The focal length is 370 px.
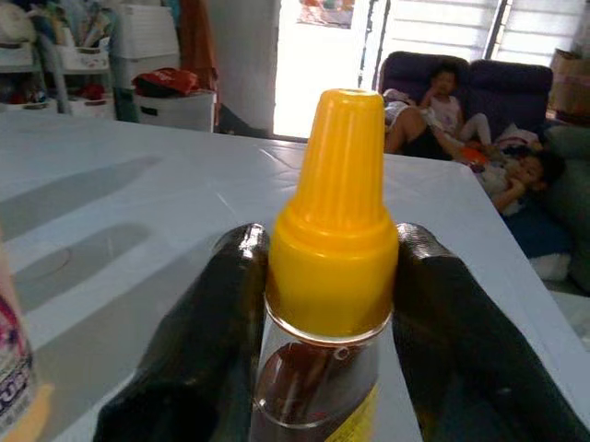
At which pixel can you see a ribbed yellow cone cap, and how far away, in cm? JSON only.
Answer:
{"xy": [334, 211], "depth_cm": 7.1}

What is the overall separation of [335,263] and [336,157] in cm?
2.0

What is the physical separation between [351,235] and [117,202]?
0.370 metres

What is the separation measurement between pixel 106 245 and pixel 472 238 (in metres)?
0.352

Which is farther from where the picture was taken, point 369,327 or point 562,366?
point 562,366

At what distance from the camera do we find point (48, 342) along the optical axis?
214 mm

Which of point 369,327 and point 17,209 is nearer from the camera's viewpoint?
point 369,327

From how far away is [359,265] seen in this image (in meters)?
0.071

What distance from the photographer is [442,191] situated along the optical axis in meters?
0.501

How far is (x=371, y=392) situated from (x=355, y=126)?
2.71 inches

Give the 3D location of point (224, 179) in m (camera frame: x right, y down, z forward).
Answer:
(-0.090, -0.046, 0.462)

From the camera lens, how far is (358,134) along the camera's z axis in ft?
0.228

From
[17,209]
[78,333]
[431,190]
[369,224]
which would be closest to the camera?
[369,224]

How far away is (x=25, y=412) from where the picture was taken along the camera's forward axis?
15.4 centimetres

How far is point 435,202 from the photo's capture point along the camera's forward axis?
1.529ft

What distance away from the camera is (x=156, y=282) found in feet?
0.895

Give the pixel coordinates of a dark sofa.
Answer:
[504, 90]

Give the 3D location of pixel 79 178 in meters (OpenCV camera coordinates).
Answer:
(-0.251, -0.043, 0.427)

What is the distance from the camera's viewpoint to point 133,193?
40.2cm
